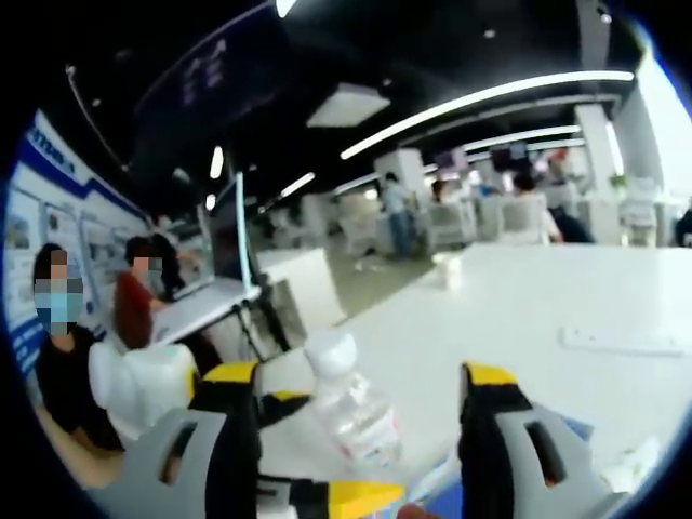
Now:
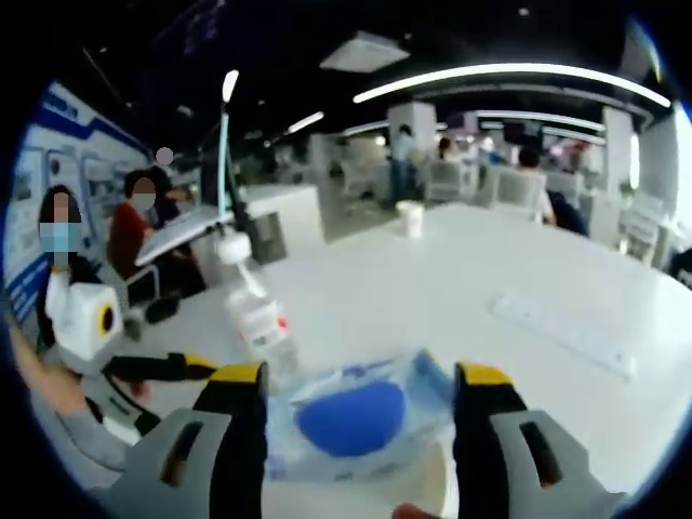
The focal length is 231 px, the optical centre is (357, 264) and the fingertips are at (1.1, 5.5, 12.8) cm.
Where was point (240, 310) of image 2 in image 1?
[344, 423]
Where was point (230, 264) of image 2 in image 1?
[331, 373]
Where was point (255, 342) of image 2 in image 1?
[368, 455]
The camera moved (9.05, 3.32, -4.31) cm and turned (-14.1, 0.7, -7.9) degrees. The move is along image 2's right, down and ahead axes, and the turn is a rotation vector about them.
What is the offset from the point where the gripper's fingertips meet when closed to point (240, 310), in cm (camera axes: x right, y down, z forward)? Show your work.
Same point in image 1: (344, 423)
Lens distortion: too large to triangulate
Depth ≈ 19.2 cm
Right of the camera ≈ -10.8 cm
Down from the camera ≈ 4.3 cm
From the fingertips = (right, down, depth) - fingertips = (-10.8, 4.3, 19.2) - (1.1, 5.5, 12.8) = (-11.9, -1.2, 6.4) cm
Between the fingers? no
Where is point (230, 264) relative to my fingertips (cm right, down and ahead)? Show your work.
Same point in image 1: (331, 373)
Lens distortion: too large to triangulate
Depth ≈ 18.7 cm
Right of the camera ≈ -11.4 cm
Down from the camera ≈ 0.0 cm
From the fingertips = (right, down, depth) - fingertips = (-11.4, 0.0, 18.7) - (1.1, 5.5, 12.8) = (-12.5, -5.5, 5.9) cm
Between the fingers? no
